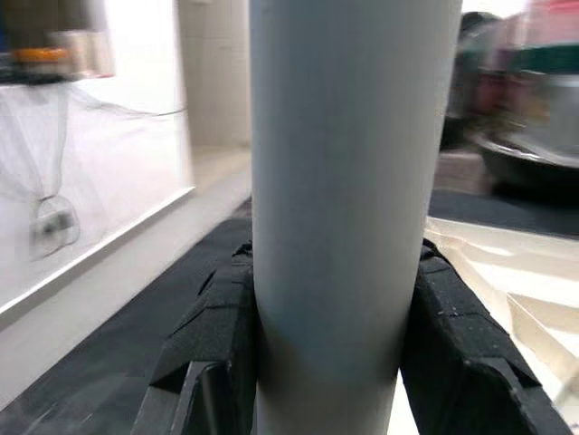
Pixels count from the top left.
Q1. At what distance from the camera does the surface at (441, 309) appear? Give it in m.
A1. around 0.067 m

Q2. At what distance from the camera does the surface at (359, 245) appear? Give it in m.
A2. around 0.061 m

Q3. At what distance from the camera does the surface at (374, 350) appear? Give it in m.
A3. around 0.071 m

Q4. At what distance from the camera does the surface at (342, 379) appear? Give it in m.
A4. around 0.072 m

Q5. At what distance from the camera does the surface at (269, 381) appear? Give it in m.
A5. around 0.078 m

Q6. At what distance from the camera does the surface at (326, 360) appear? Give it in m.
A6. around 0.070 m

